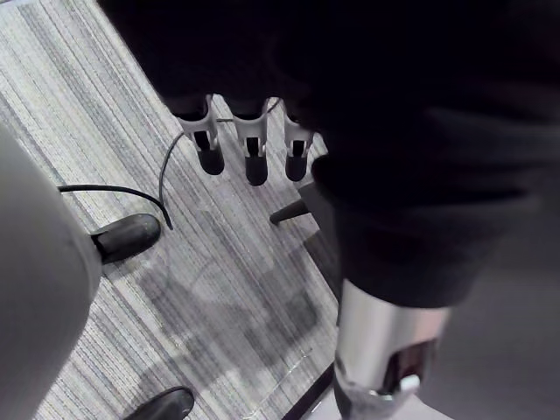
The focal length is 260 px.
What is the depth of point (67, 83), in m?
0.50
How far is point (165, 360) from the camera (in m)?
0.55
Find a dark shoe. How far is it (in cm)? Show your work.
Location: (125, 238)
Endpoints: (120, 220), (135, 253)
Size in pixels = √((135 − 120)² + (253 − 220)²) = 36 px
Real size ≈ 7.1 cm
Depth = focal length × real size ÷ size in pixels = 260 × 7.1 ÷ 36 = 51.3 cm
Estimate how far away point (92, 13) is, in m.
0.53
